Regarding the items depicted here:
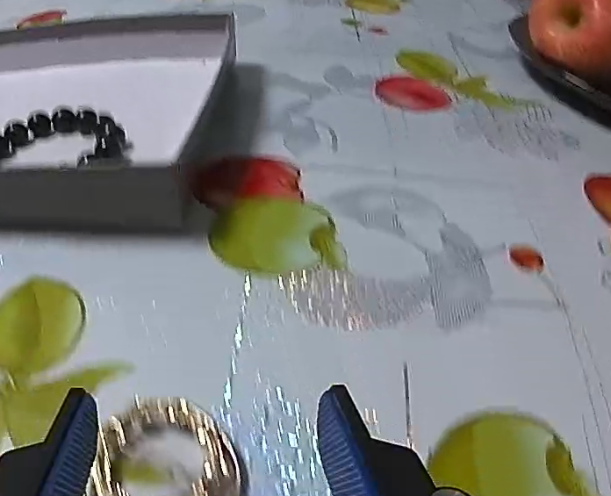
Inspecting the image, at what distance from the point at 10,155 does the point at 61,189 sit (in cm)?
8.9

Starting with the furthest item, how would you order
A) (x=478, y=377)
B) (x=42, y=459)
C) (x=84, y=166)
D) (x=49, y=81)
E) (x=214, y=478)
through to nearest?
1. (x=49, y=81)
2. (x=84, y=166)
3. (x=478, y=377)
4. (x=214, y=478)
5. (x=42, y=459)

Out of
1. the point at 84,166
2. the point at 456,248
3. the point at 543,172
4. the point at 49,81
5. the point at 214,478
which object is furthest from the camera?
the point at 49,81

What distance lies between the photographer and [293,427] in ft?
0.534

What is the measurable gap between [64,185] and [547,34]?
0.330 m

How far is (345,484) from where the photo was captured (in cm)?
9.9

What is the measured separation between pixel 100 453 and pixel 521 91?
357mm

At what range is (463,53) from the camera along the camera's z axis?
41.1cm

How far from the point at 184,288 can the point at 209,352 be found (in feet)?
0.109

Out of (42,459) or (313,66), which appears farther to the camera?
(313,66)

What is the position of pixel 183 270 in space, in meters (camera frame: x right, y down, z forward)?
(-0.048, 0.009, 0.211)

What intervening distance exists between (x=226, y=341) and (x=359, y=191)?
0.108 meters

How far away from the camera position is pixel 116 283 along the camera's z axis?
0.204 meters

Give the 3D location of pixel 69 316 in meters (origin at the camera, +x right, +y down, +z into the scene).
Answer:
(-0.088, 0.026, 0.189)

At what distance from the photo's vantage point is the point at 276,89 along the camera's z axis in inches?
13.40

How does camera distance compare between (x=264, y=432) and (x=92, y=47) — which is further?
(x=92, y=47)

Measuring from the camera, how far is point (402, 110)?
326 millimetres

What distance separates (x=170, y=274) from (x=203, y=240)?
24 mm

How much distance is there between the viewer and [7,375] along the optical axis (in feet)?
0.545

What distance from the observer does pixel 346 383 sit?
6.96 inches

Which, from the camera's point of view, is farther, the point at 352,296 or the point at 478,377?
the point at 352,296

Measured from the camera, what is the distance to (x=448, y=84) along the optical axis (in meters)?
0.360

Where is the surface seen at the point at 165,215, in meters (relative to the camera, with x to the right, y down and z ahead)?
(-0.059, -0.014, 0.222)
